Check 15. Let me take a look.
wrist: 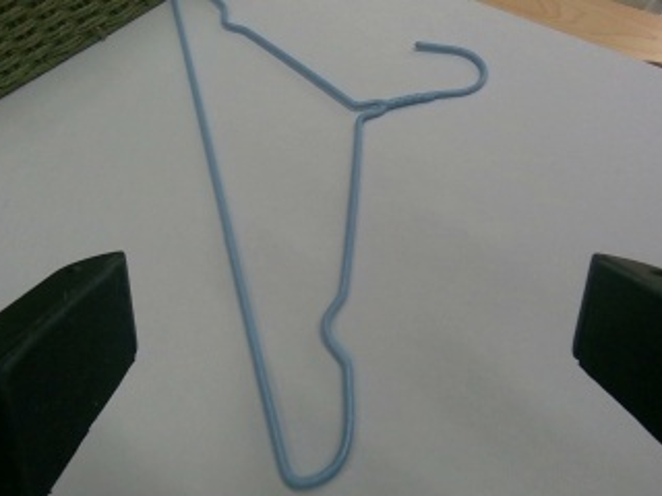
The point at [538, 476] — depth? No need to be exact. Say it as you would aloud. nineteen centimetres
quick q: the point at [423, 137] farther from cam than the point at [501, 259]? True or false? true
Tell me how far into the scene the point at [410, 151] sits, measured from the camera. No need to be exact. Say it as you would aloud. twenty-eight centimetres
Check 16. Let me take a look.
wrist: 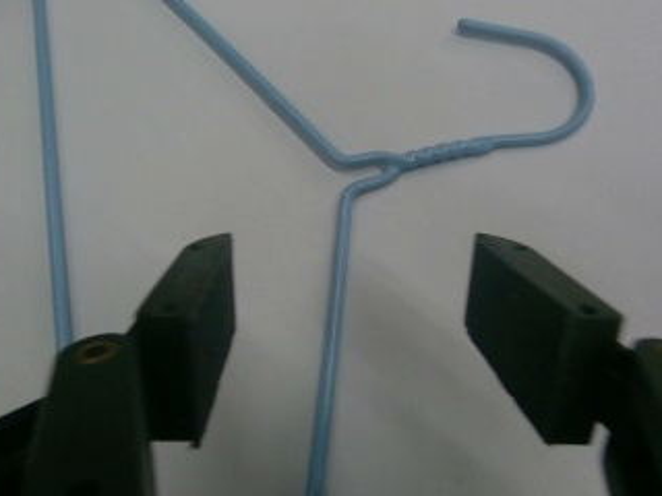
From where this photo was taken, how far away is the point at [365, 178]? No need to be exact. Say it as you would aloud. sixteen centimetres
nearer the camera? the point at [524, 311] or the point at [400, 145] the point at [524, 311]
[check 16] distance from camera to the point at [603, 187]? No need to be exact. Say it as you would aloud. sixteen centimetres
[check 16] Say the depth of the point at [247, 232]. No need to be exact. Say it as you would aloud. fifteen centimetres
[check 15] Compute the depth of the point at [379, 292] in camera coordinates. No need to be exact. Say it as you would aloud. twenty-three centimetres
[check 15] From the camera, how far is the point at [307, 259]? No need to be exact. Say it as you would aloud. twenty-four centimetres
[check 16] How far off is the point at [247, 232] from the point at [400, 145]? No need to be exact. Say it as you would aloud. six centimetres
